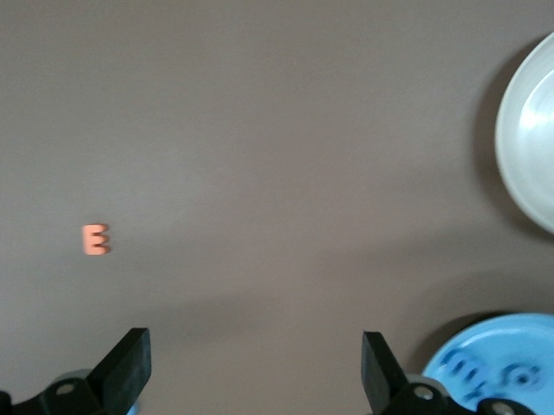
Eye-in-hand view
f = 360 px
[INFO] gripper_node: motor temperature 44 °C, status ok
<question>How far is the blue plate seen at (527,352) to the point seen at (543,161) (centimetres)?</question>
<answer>18.0 centimeters</answer>
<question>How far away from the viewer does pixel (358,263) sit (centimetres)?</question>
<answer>35.4 centimeters</answer>
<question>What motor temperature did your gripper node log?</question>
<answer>44 °C</answer>
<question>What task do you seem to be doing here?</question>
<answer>It looks like a tabletop pick-and-place task, perhaps moving a small object to a dish, though the photo doesn't show for certain.</answer>
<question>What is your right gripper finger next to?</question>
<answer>A blue dish</answer>
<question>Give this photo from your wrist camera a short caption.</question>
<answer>Small letter E and two dishes on a tabletop</answer>
